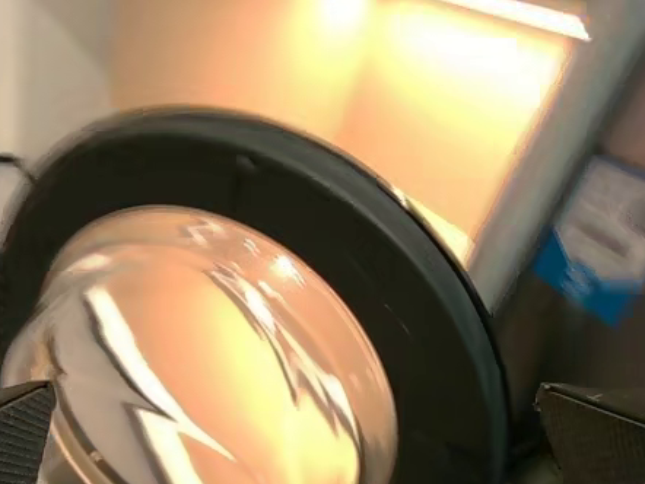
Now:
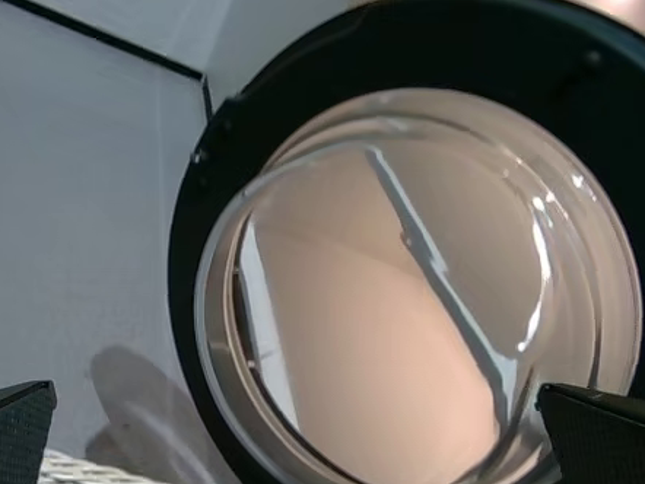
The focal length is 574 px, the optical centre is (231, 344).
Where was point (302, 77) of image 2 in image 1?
[39, 219]
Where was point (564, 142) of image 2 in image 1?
[256, 230]
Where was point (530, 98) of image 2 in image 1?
[217, 201]
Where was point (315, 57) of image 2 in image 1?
[41, 200]
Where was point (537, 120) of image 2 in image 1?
[230, 217]
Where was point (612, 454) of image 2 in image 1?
on the gripper
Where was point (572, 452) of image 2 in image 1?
on the gripper
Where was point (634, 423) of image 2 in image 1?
on the gripper
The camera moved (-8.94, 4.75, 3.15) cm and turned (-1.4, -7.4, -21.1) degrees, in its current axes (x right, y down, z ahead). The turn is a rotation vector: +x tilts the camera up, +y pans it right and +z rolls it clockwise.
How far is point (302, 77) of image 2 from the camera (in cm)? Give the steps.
In image 1: (39, 219)
Lens distortion: small
Corrected for the turn = (39, 219) rotated by (1.4, 7.4, 21.1) degrees = (174, 162)
Disparity in x = 174 − 302 = -128 px
Pixels from centre = 174 − 231 = -57 px
Depth = (focal length × move right − pixels from centre × move ahead) / disparity = (574 × (-8.94) − (-57) × 3.15) / (-128) = (-5131.56 − (-179.55)) / (-128) = -4952.01 / (-128) = 38.7 cm
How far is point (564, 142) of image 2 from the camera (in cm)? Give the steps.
In image 1: (256, 230)
Lens distortion: small
Corrected for the turn = (256, 230) rotated by (1.4, 7.4, 21.1) degrees = (373, 244)
Disparity in x = 373 − 564 = -191 px
Pixels from centre = 373 − 231 = 142 px
Depth = (focal length × move right − pixels from centre × move ahead) / disparity = (574 × (-8.94) − 142 × 3.15) / (-191) = (-5131.56 − 447.3) / (-191) = -5578.86 / (-191) = 29.2 cm
